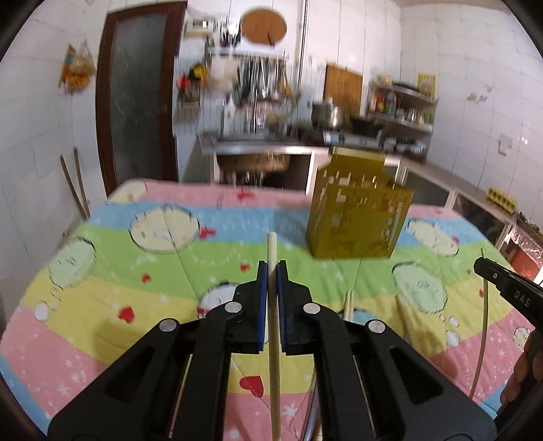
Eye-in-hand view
Estimate the camera's range to the surface at column 358, row 111. Tell me briefly. The surface at column 358, row 111 appears at a camera distance of 1715 mm.
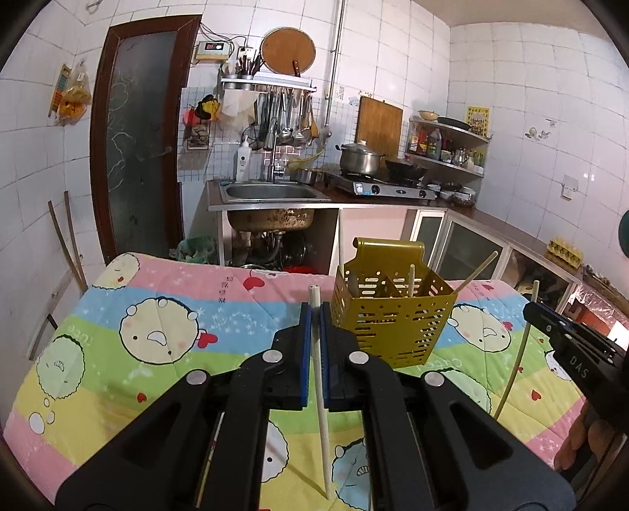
Estimate the camera's range to the surface at column 154, row 139. Tell me briefly. The surface at column 154, row 139 appears at a camera distance of 1106 mm.
